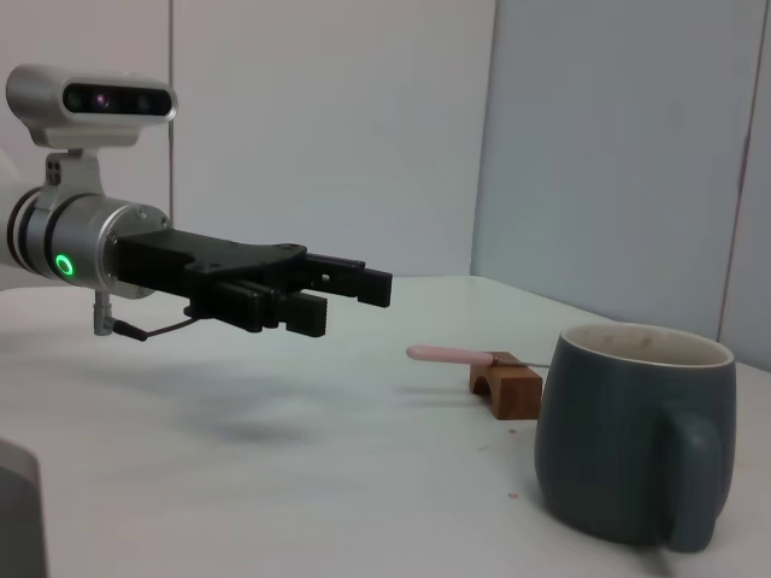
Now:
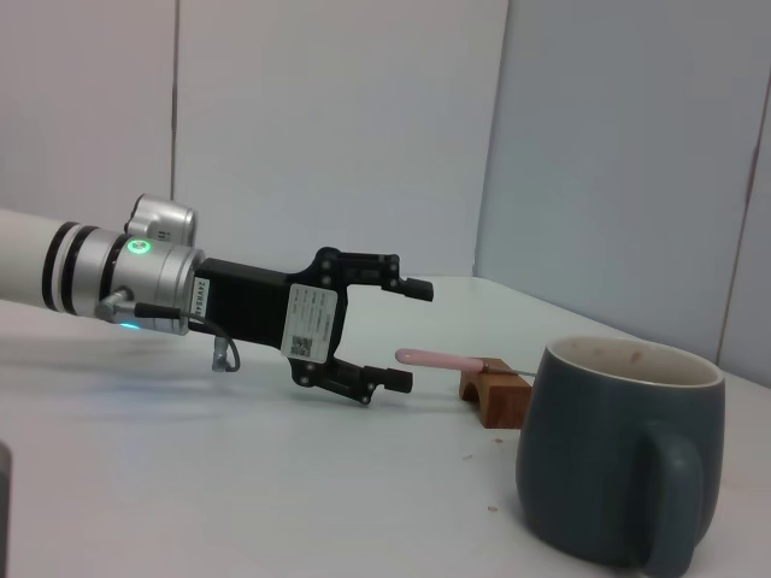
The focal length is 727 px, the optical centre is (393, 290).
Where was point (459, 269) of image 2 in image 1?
[456, 268]
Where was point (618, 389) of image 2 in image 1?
[634, 371]
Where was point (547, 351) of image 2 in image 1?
[561, 338]
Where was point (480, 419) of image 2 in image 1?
[492, 411]
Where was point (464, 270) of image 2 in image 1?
[461, 269]
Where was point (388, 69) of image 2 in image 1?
[379, 72]
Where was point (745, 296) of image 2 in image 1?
[741, 282]
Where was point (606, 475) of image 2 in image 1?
[626, 455]
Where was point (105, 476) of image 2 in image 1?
[131, 480]
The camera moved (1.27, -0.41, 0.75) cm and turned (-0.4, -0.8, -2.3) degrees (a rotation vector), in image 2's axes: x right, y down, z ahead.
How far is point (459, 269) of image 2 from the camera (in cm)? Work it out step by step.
In image 1: (456, 268)
Lens distortion: small
Without the rotation = (456, 268) rotated by (0.4, 0.8, 2.3) degrees = (467, 266)
Parallax in x = 467 − 459 = 8 px, too small to triangulate
Depth ≈ 100.2 cm
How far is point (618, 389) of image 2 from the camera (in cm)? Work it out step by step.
In image 1: (634, 371)
Lens distortion: small
Without the rotation = (634, 371) rotated by (0.4, 0.8, 2.3) degrees = (642, 376)
Parallax in x = 642 − 618 = 24 px
Pixels from centre = 642 − 393 = 249 px
Depth = (focal length × move right − pixels from centre × move ahead) / parallax = (727 × 1.27 − 249 × 0.75) / 24 = (923.29 − 186.75) / 24 = 736.54 / 24 = 30.7 cm
